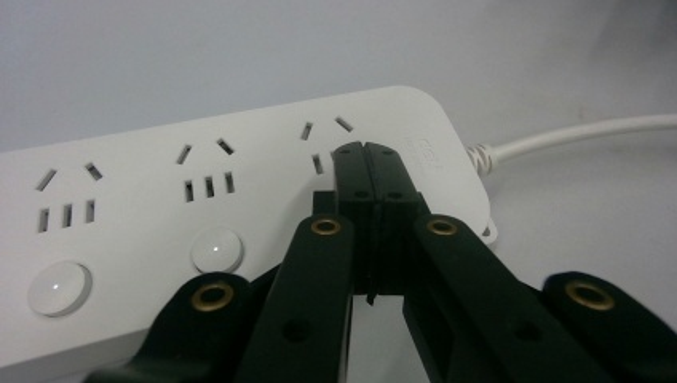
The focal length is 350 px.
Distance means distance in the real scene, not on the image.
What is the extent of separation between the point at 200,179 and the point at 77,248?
39 mm

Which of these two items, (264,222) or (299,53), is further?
(299,53)

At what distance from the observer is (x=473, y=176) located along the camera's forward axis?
0.388 ft

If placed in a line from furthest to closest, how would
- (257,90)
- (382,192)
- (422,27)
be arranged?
(422,27) → (257,90) → (382,192)

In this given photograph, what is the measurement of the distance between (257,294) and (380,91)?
0.095 meters

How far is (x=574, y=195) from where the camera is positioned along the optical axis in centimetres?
15.2

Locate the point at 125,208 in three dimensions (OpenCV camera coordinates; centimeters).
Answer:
(-6.6, 0.5, 10.7)

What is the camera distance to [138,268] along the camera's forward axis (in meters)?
0.099

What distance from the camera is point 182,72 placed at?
6.85 inches

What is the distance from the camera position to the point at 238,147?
0.119 m

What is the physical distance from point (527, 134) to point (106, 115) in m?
0.199

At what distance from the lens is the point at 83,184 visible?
0.360ft

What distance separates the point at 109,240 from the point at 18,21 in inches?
6.71

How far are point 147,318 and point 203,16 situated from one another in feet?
0.557

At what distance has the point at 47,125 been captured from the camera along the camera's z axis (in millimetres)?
155

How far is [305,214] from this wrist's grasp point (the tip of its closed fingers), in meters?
0.019

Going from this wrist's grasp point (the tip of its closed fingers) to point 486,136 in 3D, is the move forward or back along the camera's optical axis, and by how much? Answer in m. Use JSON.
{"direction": "forward", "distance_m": 0.057}

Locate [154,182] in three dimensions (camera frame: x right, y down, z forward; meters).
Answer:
(-0.060, -0.003, 0.111)

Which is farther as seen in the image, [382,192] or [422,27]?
[422,27]

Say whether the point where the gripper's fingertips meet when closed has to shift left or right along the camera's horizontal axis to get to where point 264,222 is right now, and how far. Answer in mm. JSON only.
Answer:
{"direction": "left", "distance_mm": 28}

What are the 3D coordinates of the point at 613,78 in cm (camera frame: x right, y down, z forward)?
(15.0, -6.2, 18.8)

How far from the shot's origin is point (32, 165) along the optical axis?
4.40 inches

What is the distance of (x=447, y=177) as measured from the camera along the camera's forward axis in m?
0.118

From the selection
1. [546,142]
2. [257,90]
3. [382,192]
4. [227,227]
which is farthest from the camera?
[257,90]

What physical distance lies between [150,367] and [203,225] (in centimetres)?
6.2

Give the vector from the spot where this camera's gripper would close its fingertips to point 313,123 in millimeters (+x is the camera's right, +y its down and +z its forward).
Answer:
(-14, -20, 18)
